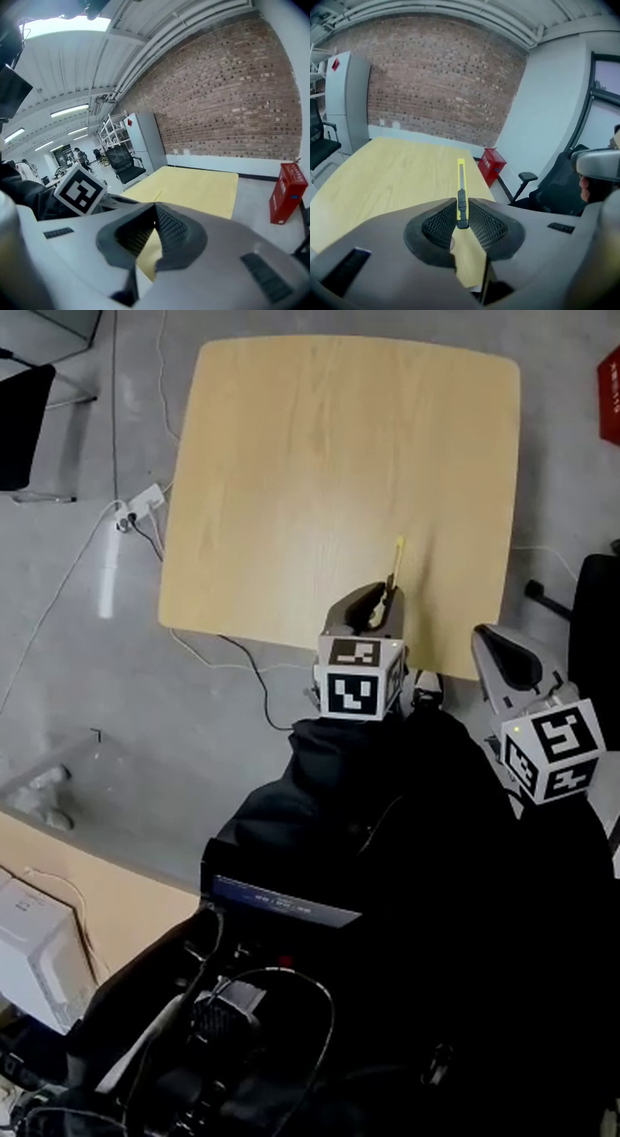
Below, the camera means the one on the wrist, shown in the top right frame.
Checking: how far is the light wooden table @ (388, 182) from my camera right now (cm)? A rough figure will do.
The distance between the camera and the light wooden table @ (388, 182) comes out to 24 centimeters.
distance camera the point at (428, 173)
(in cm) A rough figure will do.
The distance from the camera to the point at (428, 173) is 33 centimeters.
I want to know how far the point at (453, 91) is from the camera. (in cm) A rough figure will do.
From the lens, the point at (453, 91) is about 127 centimeters away.
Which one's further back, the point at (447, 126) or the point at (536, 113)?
Seen from the camera, of the point at (447, 126) and the point at (536, 113) the further one is the point at (447, 126).
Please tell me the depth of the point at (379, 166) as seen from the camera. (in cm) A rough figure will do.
The range from the camera to the point at (379, 166) is 27 centimeters.
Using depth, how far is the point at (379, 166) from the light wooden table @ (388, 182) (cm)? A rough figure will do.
The distance separating the point at (379, 166) and the light wooden table @ (388, 182) is roughly 10 centimeters.
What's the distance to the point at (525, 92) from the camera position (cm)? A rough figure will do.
The distance between the lens and the point at (525, 92) is 123 centimeters.
